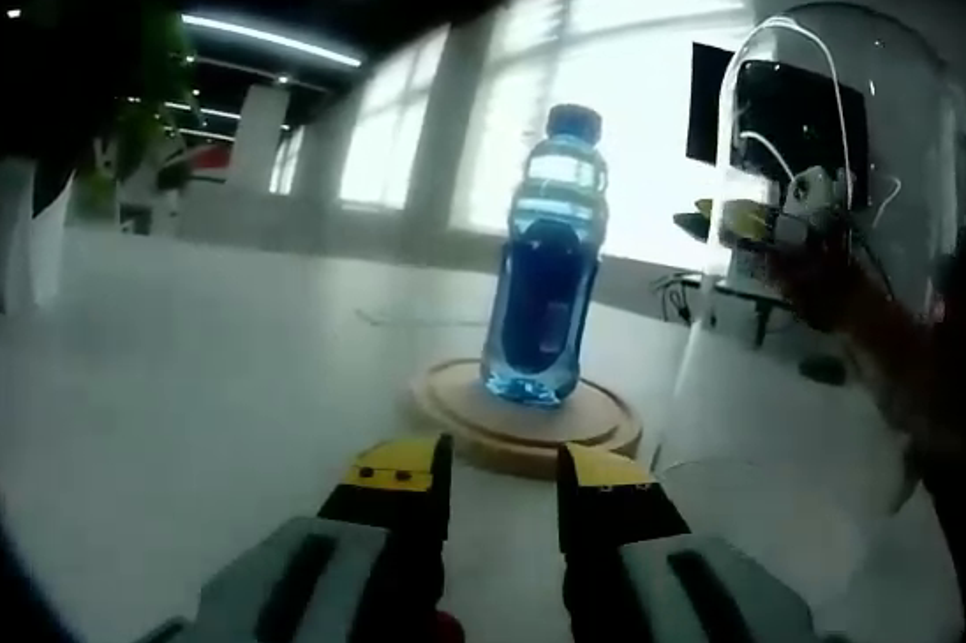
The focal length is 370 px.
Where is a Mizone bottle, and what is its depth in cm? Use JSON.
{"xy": [547, 268], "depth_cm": 23.2}
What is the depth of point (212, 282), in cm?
42.5
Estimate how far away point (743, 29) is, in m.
1.113
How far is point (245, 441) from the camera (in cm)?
14.3
